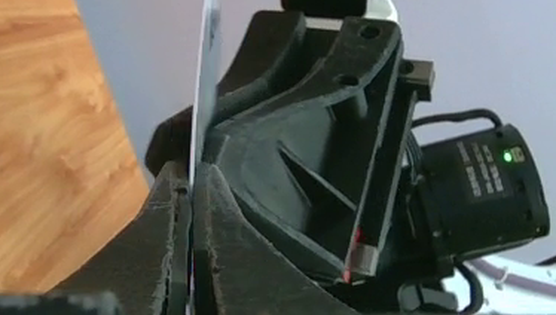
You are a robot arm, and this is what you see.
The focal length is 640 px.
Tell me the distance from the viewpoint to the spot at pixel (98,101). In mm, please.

684

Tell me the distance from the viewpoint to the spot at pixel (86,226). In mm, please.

586

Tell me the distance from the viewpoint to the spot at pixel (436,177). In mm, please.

313

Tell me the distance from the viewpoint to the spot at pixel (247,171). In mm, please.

176

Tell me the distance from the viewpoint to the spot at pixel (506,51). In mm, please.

723

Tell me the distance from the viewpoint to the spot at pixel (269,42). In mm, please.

253

